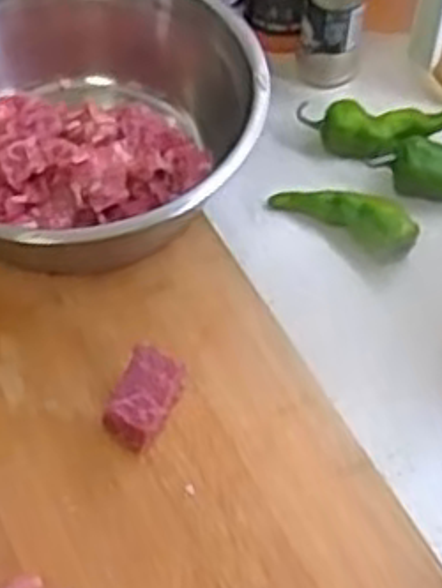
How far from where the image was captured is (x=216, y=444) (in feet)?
1.807

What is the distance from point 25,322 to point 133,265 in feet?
0.225

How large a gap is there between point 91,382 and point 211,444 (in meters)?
0.073

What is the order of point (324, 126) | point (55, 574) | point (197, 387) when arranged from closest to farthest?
point (55, 574), point (197, 387), point (324, 126)

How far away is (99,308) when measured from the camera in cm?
60.0

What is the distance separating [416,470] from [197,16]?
279 mm

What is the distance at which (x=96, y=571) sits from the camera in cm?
50.9

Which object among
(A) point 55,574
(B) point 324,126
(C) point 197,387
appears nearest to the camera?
(A) point 55,574

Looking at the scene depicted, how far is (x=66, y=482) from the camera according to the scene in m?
0.537

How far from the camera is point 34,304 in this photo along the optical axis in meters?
0.602

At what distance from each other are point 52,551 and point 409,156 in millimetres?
318

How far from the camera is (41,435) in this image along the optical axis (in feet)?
1.810

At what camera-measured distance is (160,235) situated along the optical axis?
0.621 m

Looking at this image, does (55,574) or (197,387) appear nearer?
(55,574)

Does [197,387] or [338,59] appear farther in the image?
[338,59]

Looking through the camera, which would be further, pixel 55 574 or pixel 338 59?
pixel 338 59

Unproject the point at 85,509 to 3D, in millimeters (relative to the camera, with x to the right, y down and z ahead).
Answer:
(-67, 107, 528)

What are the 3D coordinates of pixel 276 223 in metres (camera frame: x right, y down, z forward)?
(0.033, -0.042, 0.665)

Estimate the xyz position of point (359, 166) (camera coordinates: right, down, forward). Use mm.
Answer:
(84, -77, 687)

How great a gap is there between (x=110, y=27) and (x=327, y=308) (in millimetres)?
216

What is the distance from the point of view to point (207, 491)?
0.534 metres

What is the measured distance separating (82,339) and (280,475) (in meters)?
0.133

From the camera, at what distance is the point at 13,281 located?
0.609 metres
